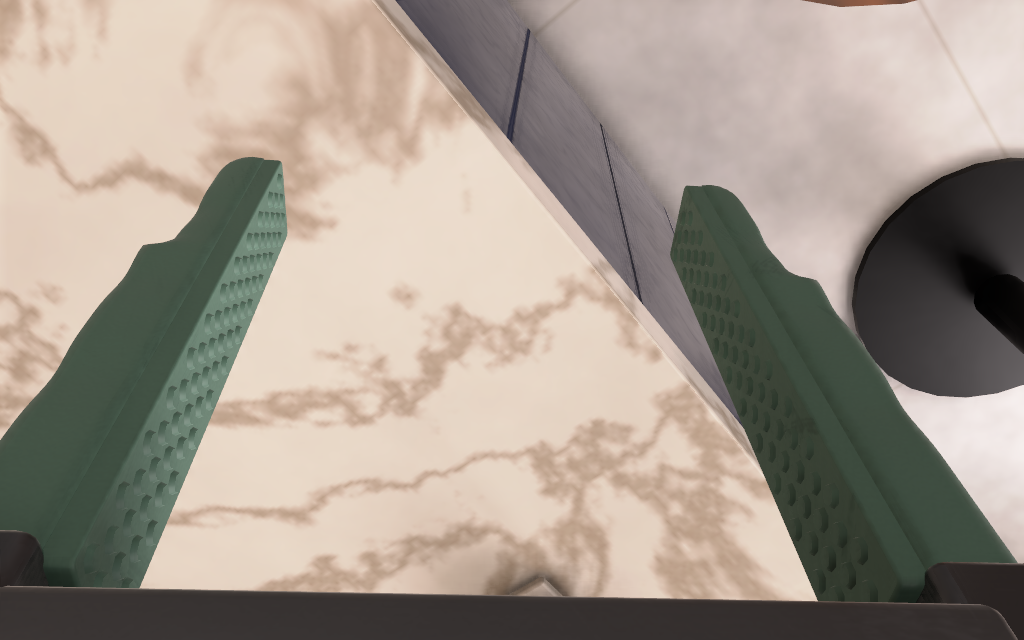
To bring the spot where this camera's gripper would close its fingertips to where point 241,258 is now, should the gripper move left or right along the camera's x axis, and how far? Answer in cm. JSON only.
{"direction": "left", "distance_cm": 3.8}

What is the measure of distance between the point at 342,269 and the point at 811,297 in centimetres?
28.6

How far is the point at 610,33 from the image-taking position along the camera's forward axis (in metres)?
1.21

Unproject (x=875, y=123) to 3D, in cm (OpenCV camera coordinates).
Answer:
(57.0, -30.8, 125.7)

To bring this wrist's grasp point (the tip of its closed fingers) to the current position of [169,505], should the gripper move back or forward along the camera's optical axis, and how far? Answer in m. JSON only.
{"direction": "back", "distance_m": 0.065}

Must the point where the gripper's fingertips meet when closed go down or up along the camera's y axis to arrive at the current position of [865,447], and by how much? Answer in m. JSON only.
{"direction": "down", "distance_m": 0.039}

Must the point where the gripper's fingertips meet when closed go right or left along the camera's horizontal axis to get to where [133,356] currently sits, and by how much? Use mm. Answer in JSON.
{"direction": "left", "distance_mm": 42}

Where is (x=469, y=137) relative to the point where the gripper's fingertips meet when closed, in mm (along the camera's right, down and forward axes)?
(-13, -57, 184)

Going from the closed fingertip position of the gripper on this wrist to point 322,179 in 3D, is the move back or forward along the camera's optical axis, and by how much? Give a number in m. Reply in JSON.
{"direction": "forward", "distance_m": 0.196}

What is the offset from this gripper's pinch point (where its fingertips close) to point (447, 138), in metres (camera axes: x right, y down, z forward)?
(-0.023, -0.057, 0.185)

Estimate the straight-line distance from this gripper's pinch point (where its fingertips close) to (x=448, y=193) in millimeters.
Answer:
201

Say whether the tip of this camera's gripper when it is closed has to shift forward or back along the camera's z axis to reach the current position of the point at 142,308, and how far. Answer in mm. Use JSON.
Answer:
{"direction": "back", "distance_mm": 57}

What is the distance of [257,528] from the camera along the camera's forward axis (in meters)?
0.46

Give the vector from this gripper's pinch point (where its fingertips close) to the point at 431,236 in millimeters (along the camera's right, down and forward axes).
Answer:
(-32, -16, 206)

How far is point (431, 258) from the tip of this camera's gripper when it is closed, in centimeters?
21.4

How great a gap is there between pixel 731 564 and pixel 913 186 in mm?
1056

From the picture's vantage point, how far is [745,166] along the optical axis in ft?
4.25

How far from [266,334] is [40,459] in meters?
0.32

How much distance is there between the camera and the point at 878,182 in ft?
4.26

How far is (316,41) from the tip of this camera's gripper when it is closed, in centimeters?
20.7
